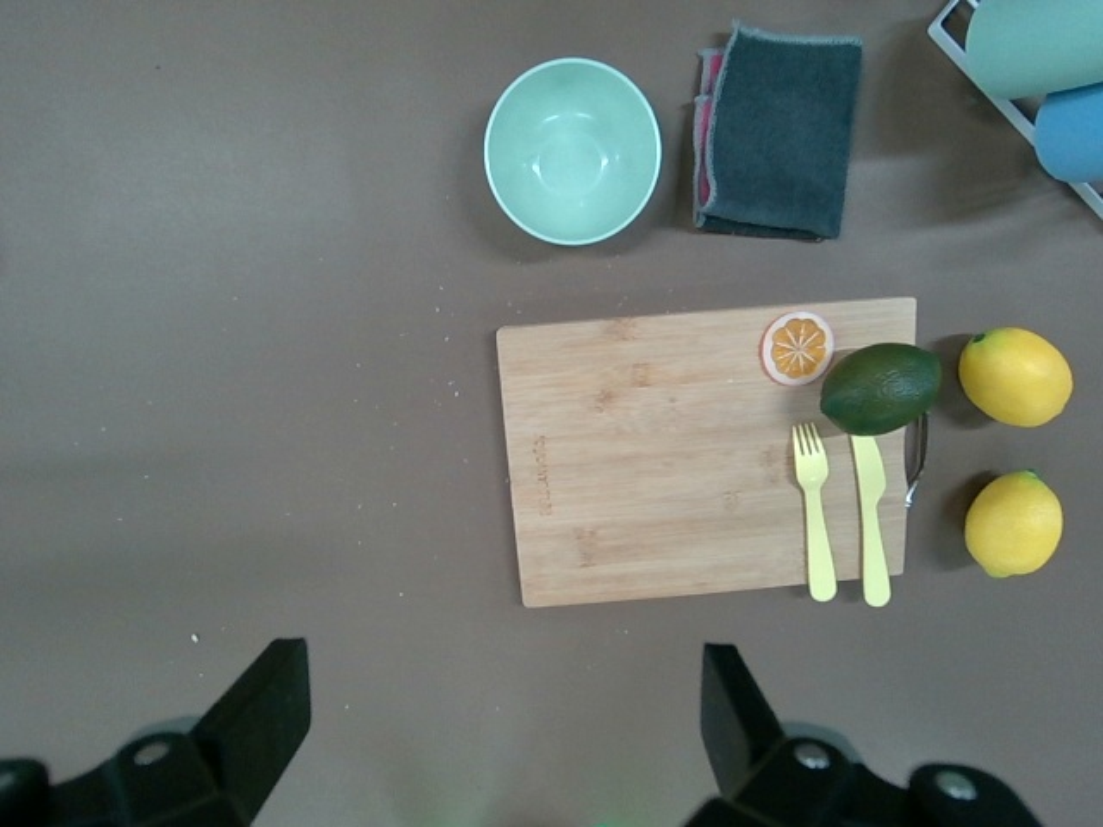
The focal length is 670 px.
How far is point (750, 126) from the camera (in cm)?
48.0
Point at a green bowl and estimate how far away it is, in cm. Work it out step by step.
Location: (573, 147)
Opposite edges: (508, 87), (636, 215)
Apparent span = sqrt((636 - 508)^2 + (215 - 87)^2) = 181 px
Physical span ≈ 12.1 cm
Distance = focal length * physical span / apparent span = 670 * 12.1 / 181 = 44.8 cm
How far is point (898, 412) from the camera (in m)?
0.477
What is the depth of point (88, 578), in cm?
57.1
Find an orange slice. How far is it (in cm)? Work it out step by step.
Location: (798, 343)
Opposite edges: (797, 312), (797, 385)
Apparent span = 385 - 312 = 73 px
Physical span ≈ 5.7 cm
Distance = focal length * physical span / apparent span = 670 * 5.7 / 73 = 52.3 cm
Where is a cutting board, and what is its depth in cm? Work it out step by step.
Location: (652, 481)
Opposite edges: (705, 312), (727, 589)
Apparent span = sqrt((727 - 705)^2 + (589 - 312)^2) = 278 px
Physical span ≈ 23.8 cm
Distance = focal length * physical span / apparent span = 670 * 23.8 / 278 = 57.4 cm
